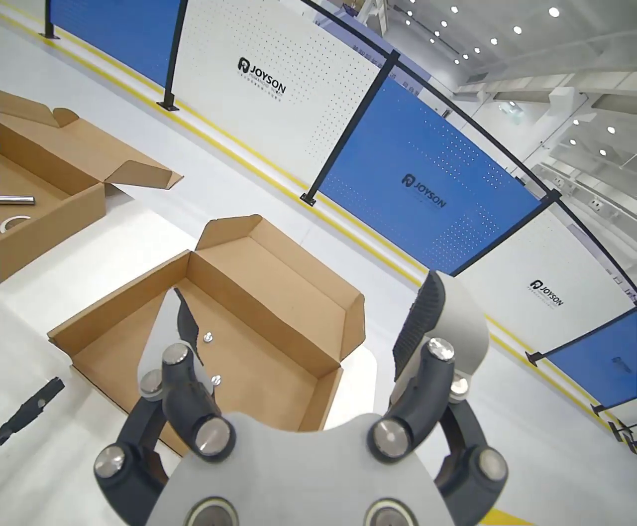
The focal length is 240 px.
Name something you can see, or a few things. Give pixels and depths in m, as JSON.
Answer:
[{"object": "screws", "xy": [208, 338], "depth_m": 0.374}]

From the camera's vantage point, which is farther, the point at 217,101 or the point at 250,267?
the point at 217,101

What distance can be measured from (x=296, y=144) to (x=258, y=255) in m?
1.48

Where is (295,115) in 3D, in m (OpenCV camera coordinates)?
(-0.117, -1.021, 1.621)

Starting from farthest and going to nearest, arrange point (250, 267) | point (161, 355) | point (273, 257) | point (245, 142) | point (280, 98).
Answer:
point (245, 142)
point (280, 98)
point (273, 257)
point (250, 267)
point (161, 355)

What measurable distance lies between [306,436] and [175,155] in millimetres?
1776

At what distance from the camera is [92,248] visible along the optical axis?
38.0cm

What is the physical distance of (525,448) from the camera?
1382 millimetres

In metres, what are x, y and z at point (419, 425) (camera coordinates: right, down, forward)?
(0.029, 0.043, 0.064)

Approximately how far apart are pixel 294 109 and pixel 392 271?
1359 mm

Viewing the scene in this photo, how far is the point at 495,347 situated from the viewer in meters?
1.93

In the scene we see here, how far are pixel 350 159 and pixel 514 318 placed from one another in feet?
6.03

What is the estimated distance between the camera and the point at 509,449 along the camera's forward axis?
1306mm

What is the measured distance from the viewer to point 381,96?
1.41 m

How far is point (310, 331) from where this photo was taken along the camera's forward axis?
0.43 m

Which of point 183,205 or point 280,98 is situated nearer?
point 183,205

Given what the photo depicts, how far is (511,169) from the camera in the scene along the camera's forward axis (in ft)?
4.89

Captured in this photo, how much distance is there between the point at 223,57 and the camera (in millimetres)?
1494
